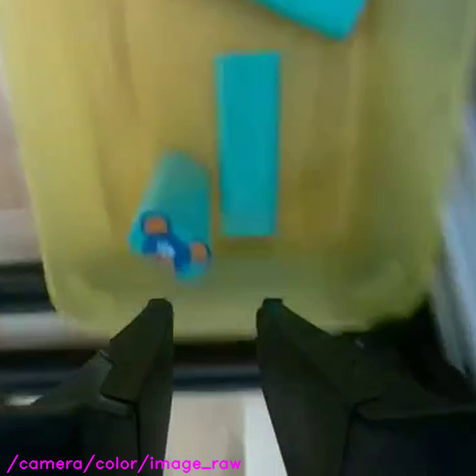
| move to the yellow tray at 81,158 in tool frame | left 5.1 cm, up 2.7 cm and forward 8.6 cm |
